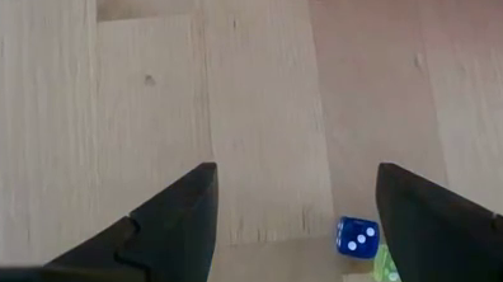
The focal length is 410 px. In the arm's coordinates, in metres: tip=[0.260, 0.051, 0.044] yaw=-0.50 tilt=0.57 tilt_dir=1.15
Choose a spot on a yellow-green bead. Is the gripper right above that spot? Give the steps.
Yellow-green bead: at (380, 263)
Spot straight below the gripper: (297, 190)
Gap right in the picture ≈ 0.031 m
Gap up in the picture ≈ -0.028 m
Picture right, in the arm's axes = (cos(yaw), sin(yaw)) = (cos(-0.50), sin(-0.50)) = (0.878, -0.479)
Picture up, in the arm's axes = (-sin(yaw), cos(yaw)) = (0.479, 0.878)
Move = gap right × picture right + gap up × picture up = 0.031 × (0.878, -0.479) + (-0.028) × (0.479, 0.878) = (0.014, -0.039) m
Goal = tip + move = (0.260, 0.051) + (0.014, -0.039) = (0.274, 0.012) m
Length of the move = √(0.014² + (-0.039)²) = 0.041 m
Lined up (within 0.02 m)? 0.041 ≥ 0.02, so no
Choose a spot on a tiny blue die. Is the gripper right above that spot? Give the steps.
Tiny blue die: at (358, 236)
Spot straight below the gripper: (297, 190)
Gap right in the picture ≈ 0.022 m
Gap up in the picture ≈ -0.018 m
Picture right, in the arm's axes = (cos(yaw), sin(yaw)) = (cos(-0.50), sin(-0.50)) = (0.878, -0.479)
Picture up, in the arm's axes = (-sin(yaw), cos(yaw)) = (0.479, 0.878)
Move = gap right × picture right + gap up × picture up = 0.022 × (0.878, -0.479) + (-0.018) × (0.479, 0.878) = (0.011, -0.026) m
Goal = tip + move = (0.260, 0.051) + (0.011, -0.026) = (0.271, 0.025) m
Length of the move = √(0.011² + (-0.026)²) = 0.028 m
Lined up (within 0.02 m)? 0.028 ≥ 0.02, so no
